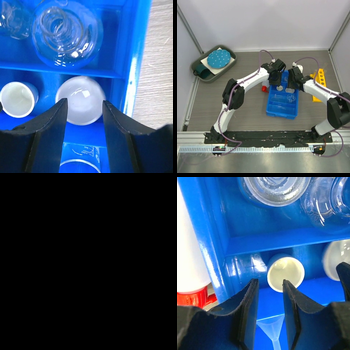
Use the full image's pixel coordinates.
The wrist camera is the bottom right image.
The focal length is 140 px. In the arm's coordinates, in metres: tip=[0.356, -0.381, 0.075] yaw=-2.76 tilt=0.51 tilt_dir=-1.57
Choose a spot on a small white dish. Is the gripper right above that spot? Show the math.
Small white dish: pixel (285, 274)
Where the gripper would land: (268, 275)
Offset right in the picture ≈ 0.023 m
Offset up in the picture ≈ -0.004 m
Picture right, in the arm's axes = (cos(yaw), sin(yaw)) = (cos(-2.76), sin(-2.76)) = (-0.928, -0.372)
Picture up, in the arm's axes = (-sin(yaw), cos(yaw)) = (0.372, -0.928)
Move = offset right · picture right + offset up · picture up = 0.023 · (-0.928, -0.372) + (-0.004) · (0.372, -0.928) = (-0.023, -0.005) m
Target = tip + move = (0.356, -0.381) + (-0.023, -0.005) = (0.333, -0.386) m
Length of the move = √((-0.023)² + (-0.005)²) = 0.024 m
Lined up (within 0.02 m)? 0.024 ≥ 0.02, so no
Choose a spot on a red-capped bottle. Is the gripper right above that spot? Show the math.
Red-capped bottle: pixel (179, 242)
Where the gripper would land: (268, 275)
Offset right in the picture ≈ -0.077 m
Offset up in the picture ≈ 0.047 m
Picture right, in the arm's axes = (cos(yaw), sin(yaw)) = (cos(-2.76), sin(-2.76)) = (-0.928, -0.372)
Picture up, in the arm's axes = (-sin(yaw), cos(yaw)) = (0.372, -0.928)
Move = offset right · picture right + offset up · picture up = -0.077 · (-0.928, -0.372) + 0.047 · (0.372, -0.928) = (0.089, -0.015) m
Target = tip + move = (0.356, -0.381) + (0.089, -0.015) = (0.445, -0.396) m
Length of the move = √(0.089² + (-0.015)²) = 0.090 m
Lined up (within 0.02 m)? 0.090 ≥ 0.02, so no
